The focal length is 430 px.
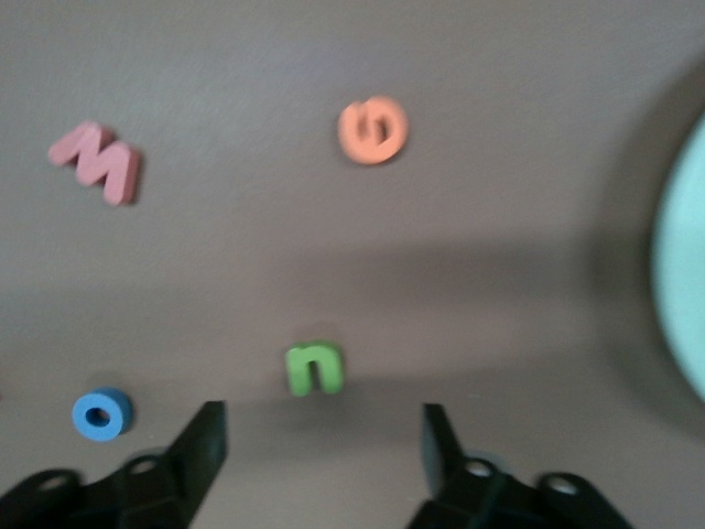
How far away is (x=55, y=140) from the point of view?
18.7 cm

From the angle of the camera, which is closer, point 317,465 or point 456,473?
point 456,473

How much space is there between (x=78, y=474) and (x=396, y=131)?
0.222m

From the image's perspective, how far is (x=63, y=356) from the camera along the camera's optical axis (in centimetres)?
20.4

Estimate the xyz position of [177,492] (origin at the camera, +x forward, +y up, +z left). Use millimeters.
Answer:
(115, -61, 48)

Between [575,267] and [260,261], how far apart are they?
0.463 feet

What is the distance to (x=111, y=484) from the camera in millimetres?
107

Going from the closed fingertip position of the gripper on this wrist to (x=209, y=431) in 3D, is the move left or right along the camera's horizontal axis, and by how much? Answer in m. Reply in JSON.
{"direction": "left", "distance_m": 0.037}

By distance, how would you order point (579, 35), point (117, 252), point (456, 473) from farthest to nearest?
point (117, 252) → point (579, 35) → point (456, 473)

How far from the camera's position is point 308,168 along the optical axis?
0.186m

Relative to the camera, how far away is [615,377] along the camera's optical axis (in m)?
0.197

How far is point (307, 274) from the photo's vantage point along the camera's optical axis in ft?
0.636

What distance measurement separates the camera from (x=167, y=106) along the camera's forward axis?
0.599ft

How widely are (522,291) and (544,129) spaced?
71 millimetres

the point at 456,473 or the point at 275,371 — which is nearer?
the point at 456,473

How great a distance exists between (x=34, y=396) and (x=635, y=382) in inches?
11.38

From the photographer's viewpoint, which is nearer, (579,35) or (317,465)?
(579,35)

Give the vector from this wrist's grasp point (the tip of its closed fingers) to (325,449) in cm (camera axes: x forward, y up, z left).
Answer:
(4.5, -3.0, 0.4)

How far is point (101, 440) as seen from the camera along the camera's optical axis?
202 millimetres

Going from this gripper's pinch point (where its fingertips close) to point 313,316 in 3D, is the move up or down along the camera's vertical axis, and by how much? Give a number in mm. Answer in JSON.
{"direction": "up", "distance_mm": 36}

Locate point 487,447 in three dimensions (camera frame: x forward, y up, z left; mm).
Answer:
(206, -88, -64)

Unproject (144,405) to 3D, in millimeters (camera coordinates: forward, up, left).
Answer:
(207, -68, 103)

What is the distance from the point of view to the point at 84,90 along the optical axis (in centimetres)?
18.3

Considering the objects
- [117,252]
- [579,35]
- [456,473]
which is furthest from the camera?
[117,252]

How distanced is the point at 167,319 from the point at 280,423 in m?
0.073

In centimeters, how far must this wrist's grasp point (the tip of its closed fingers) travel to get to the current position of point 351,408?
4.3

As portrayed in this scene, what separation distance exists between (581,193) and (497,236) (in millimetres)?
40
